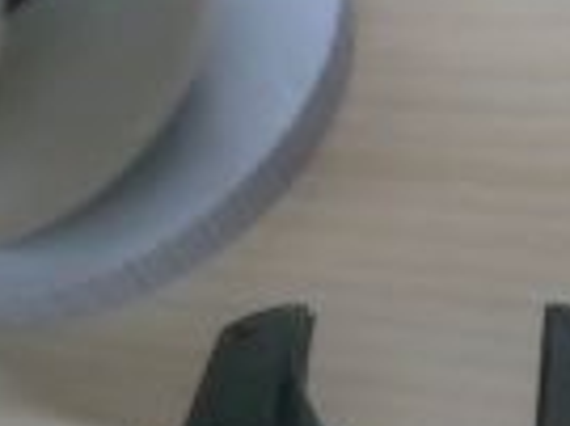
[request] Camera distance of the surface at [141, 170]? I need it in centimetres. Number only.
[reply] 24.3
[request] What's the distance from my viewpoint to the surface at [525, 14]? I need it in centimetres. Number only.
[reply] 25.2
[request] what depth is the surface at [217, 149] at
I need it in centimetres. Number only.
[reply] 24.0
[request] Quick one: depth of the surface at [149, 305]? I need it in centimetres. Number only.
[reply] 23.6
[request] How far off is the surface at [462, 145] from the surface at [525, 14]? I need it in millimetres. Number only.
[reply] 45
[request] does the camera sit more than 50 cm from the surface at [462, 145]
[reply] no
